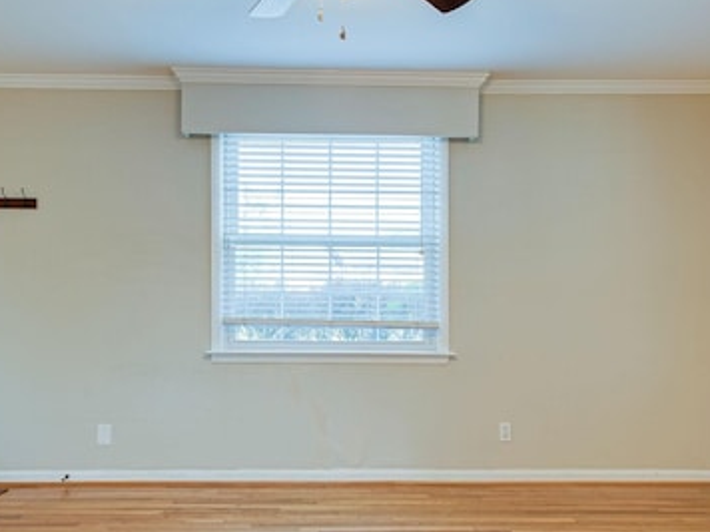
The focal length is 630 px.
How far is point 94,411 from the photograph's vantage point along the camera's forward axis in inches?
141

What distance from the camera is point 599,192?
387 centimetres

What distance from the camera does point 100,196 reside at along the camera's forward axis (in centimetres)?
365

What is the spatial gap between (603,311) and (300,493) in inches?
82.6

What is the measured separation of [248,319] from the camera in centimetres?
368

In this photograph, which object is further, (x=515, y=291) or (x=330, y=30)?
(x=515, y=291)

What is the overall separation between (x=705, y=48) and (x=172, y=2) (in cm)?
269

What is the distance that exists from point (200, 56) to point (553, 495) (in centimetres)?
313

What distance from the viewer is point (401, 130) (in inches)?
147

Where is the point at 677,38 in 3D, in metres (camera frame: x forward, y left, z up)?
(3.29, -1.59, 1.12)

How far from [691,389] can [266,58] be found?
124 inches

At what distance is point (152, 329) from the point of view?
3636 millimetres

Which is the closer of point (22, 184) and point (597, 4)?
point (597, 4)

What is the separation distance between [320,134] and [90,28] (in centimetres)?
132

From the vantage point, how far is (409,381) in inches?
147

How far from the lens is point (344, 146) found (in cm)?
379

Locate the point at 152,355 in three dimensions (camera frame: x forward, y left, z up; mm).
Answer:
(3627, 1209, -537)

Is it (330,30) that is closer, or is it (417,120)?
(330,30)

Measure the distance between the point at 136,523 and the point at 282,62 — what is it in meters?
2.56

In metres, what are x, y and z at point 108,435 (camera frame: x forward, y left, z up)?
(3.58, 1.47, -1.01)

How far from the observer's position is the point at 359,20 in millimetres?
3012
